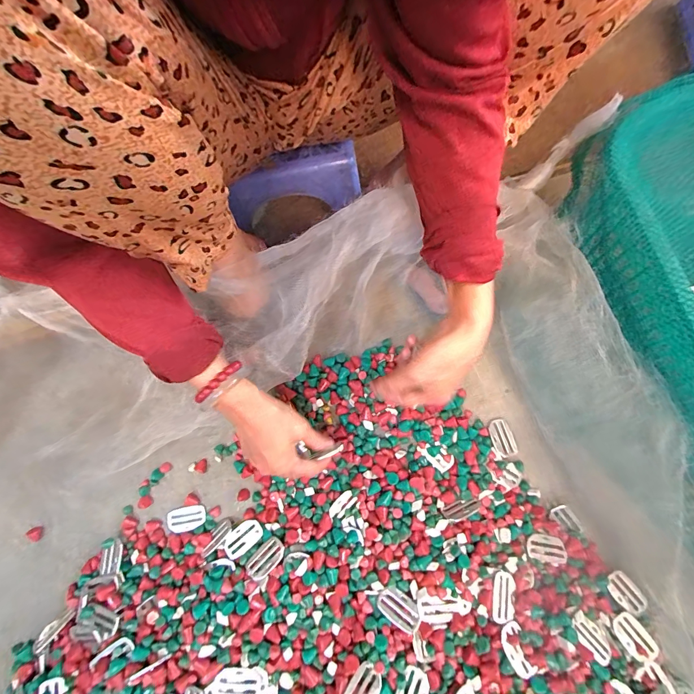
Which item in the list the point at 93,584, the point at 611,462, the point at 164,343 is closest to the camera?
the point at 164,343

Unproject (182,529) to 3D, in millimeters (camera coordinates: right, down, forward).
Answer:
(-203, 225, 445)

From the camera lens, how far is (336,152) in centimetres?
49.8

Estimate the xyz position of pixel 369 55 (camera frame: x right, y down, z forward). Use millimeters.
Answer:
(21, -268, 332)

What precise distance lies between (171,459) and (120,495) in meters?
0.067

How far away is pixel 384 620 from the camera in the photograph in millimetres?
376

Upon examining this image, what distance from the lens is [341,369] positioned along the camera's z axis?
1.529ft

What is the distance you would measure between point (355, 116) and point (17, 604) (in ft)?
2.268

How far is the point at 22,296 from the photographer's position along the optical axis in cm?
41.6

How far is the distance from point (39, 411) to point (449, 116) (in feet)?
1.967

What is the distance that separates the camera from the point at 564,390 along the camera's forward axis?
1.241 ft

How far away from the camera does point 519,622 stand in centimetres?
37.6

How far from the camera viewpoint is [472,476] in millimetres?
437

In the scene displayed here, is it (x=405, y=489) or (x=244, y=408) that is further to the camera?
(x=405, y=489)

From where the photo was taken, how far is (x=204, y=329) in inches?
14.08

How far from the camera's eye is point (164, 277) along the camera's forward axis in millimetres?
342

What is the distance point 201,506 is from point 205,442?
0.257 ft

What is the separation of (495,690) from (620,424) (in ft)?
0.927

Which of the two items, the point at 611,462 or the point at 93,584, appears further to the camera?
the point at 93,584

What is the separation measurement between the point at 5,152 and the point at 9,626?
0.557 m

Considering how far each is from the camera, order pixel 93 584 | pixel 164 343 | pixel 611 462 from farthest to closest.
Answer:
pixel 93 584 → pixel 611 462 → pixel 164 343

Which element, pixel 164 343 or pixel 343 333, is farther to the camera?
pixel 343 333

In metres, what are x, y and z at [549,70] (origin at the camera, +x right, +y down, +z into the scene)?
(0.165, -0.226, 0.294)
